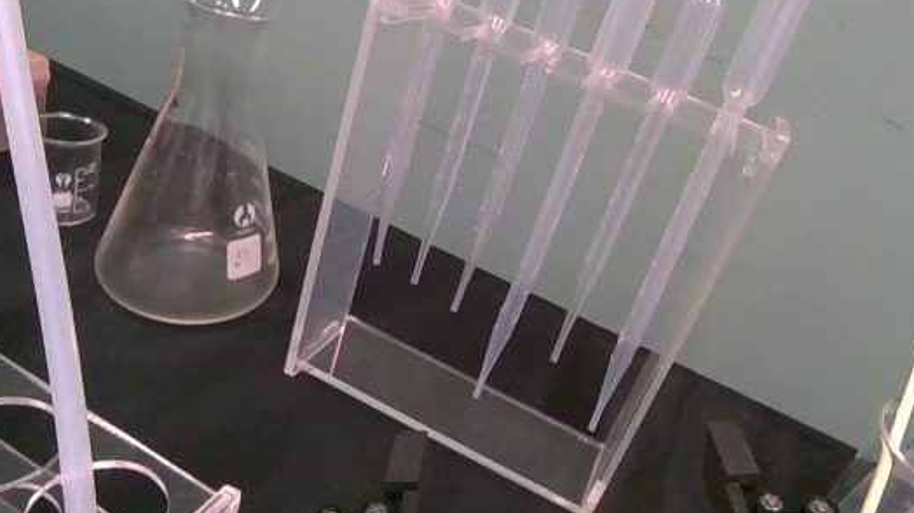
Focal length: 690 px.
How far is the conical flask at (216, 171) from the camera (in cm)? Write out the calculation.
Real size ≈ 15.4 cm
Edges: (168, 322), (271, 5)
Apparent size = √((271 − 168)² + (322 − 5)²) = 333 px
Depth = focal length × real size / apparent size = 690 × 15.4 / 333 = 31.9 cm
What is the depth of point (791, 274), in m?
0.663
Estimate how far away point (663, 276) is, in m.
0.269
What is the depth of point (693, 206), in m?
0.256
